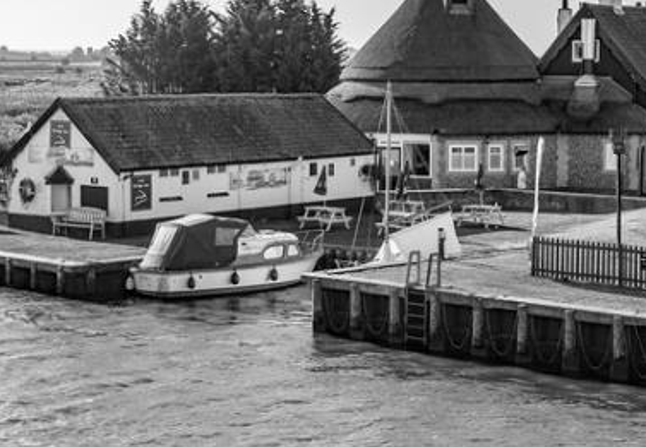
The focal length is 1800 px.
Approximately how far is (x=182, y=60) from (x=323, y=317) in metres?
20.0

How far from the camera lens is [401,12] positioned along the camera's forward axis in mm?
39701

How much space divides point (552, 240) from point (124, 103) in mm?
11190

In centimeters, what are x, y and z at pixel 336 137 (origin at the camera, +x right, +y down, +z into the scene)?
(28, -174, 3661)

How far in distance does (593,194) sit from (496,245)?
6081mm

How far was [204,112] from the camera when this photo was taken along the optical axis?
1379 inches

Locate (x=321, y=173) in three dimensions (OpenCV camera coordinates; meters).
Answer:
(-0.03, -0.98, 35.55)

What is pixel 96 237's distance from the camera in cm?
3187

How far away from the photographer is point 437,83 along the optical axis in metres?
39.7

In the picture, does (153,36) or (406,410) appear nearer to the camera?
(406,410)

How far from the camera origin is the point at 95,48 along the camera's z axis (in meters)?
25.0

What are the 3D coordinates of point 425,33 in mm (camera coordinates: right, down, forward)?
(2280, -4217, 39844)

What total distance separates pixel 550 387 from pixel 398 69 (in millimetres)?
18847

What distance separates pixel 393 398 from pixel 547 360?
109 inches

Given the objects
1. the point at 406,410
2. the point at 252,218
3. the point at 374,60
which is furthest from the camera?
the point at 374,60

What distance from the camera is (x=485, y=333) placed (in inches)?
931

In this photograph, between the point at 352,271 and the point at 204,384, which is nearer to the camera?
the point at 204,384

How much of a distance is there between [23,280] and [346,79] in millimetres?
14008

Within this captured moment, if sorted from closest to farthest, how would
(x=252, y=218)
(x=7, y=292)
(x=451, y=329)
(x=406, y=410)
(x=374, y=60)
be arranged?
1. (x=406, y=410)
2. (x=451, y=329)
3. (x=7, y=292)
4. (x=252, y=218)
5. (x=374, y=60)

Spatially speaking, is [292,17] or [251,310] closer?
[251,310]

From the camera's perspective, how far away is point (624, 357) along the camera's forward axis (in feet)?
72.9

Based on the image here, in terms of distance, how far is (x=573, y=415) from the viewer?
20.3 meters

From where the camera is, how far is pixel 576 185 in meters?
39.0
